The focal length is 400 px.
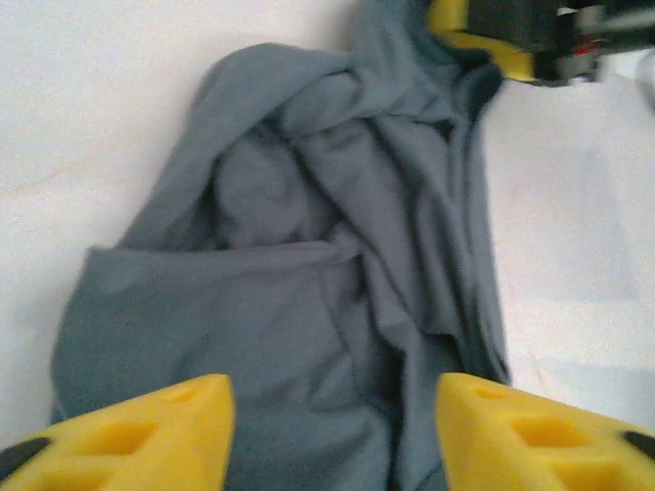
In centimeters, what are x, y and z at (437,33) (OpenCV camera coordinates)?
(6.7, -12.9, 24.3)

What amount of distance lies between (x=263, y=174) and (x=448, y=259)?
0.101 metres

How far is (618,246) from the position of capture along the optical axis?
40.0 centimetres

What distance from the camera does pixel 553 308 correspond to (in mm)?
326

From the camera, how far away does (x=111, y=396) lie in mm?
134

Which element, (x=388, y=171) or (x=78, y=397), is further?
(x=388, y=171)

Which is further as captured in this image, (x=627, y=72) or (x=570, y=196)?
(x=627, y=72)

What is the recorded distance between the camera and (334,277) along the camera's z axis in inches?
8.00

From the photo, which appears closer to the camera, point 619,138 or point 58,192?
point 58,192

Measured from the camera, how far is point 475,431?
0.235 feet

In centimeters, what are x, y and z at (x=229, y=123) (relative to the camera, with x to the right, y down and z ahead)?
(-4.0, -4.9, 16.2)

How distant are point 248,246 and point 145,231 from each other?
4.2cm

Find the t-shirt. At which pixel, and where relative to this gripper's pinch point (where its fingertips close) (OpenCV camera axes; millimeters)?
(307, 286), offset (-11, -15, 98)

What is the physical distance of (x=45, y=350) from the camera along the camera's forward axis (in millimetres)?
150

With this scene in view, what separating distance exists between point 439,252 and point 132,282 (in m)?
0.142

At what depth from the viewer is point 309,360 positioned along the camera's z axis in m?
0.187

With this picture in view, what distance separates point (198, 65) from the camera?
196 millimetres

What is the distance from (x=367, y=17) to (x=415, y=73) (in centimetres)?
3.9
